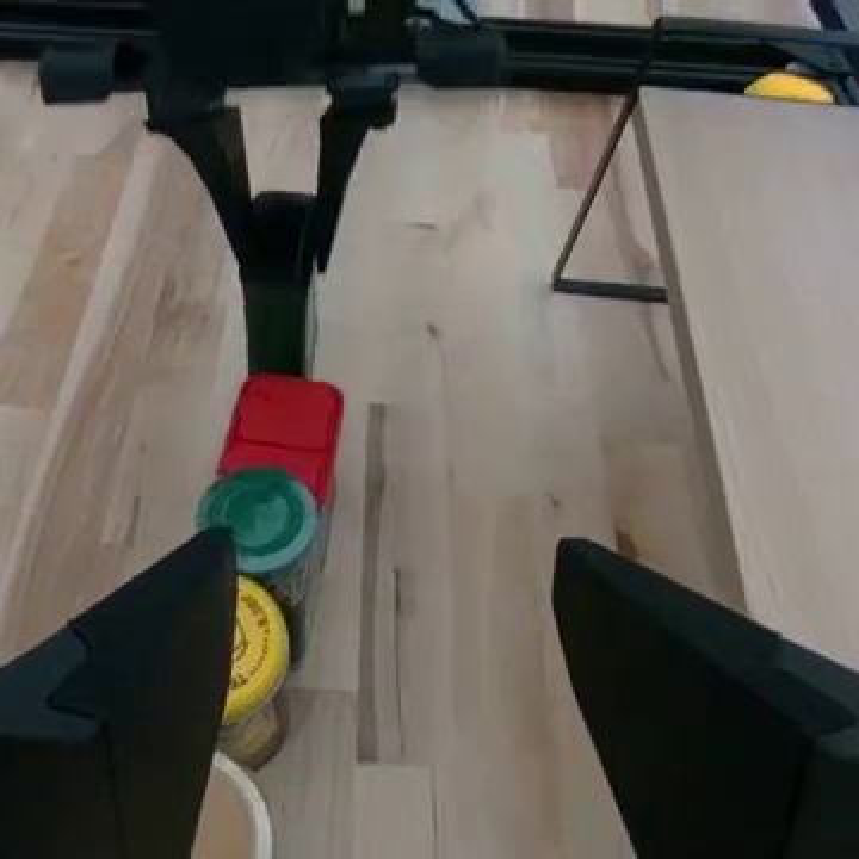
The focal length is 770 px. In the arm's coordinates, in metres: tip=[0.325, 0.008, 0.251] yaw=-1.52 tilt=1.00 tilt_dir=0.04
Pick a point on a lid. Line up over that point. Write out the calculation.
Lid: at (258, 669)
Spot straight below the gripper: (346, 852)
Gap right in the picture ~ -0.031 m
Gap up in the picture ~ 0.038 m
Picture right, in the arm's axes = (cos(yaw), sin(yaw)) = (cos(-1.52), sin(-1.52)) = (0.051, -0.999)
Picture up, in the arm's axes = (-sin(yaw), cos(yaw)) = (0.999, 0.051)
Move = gap right * picture right + gap up * picture up = -0.031 * (0.051, -0.999) + 0.038 * (0.999, 0.051) = (0.036, 0.033) m
New position = tip + move = (0.325, 0.008) + (0.036, 0.033) = (0.361, 0.041) m
Length of the move = sqrt(0.036**2 + 0.033**2) = 0.049 m
Already lined up (within 0.02 m)? 0.049 >= 0.02, so no
